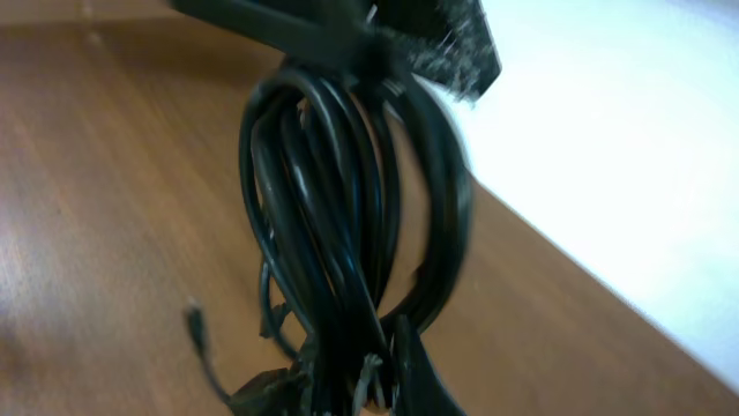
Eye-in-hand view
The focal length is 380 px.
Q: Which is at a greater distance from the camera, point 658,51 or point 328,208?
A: Point 658,51.
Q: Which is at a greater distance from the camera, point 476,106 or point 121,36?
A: Point 121,36.
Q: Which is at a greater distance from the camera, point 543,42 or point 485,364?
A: Point 543,42.
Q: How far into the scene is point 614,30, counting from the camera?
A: 0.477 m.
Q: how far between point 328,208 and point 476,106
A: 0.625 m.
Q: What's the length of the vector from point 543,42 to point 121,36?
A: 0.811 m.
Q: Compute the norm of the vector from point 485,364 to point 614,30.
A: 0.454 m.
